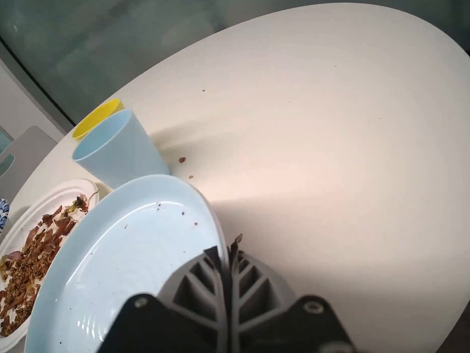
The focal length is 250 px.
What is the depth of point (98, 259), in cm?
20.9
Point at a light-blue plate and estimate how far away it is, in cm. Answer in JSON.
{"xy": [127, 246], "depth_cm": 20.1}
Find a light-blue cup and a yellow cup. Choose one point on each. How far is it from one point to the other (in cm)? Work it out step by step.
Light-blue cup: at (118, 151), depth ≈ 21.7 cm
Yellow cup: at (93, 116), depth ≈ 32.0 cm
Gap in the image plane ≈ 10.5 cm
Depth gap = 32.0 − 21.7 = 10.3 cm
Total distance = √(gap in the image plane² + depth gap²) = √(10.5² + 10.3²) = 14.7 cm
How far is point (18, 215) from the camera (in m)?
0.46
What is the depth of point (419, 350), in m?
0.10
